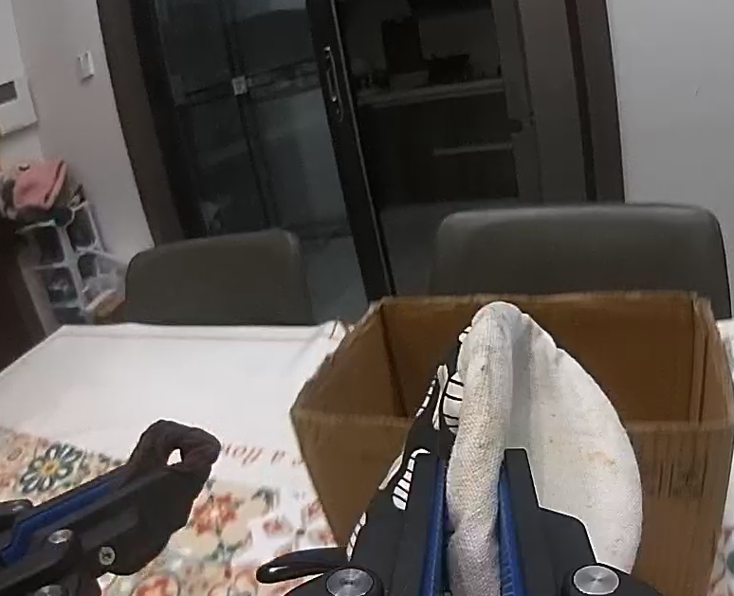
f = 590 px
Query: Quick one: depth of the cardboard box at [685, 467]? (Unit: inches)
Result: I'd say 8.9 inches.
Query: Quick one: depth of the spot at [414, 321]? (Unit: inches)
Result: I'd say 16.5 inches.
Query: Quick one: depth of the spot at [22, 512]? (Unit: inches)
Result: I'd say 5.6 inches.
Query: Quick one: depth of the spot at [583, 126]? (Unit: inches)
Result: I'd say 52.9 inches.
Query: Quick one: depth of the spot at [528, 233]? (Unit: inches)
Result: I'd say 26.8 inches.
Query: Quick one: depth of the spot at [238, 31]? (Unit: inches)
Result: I'd say 64.4 inches.
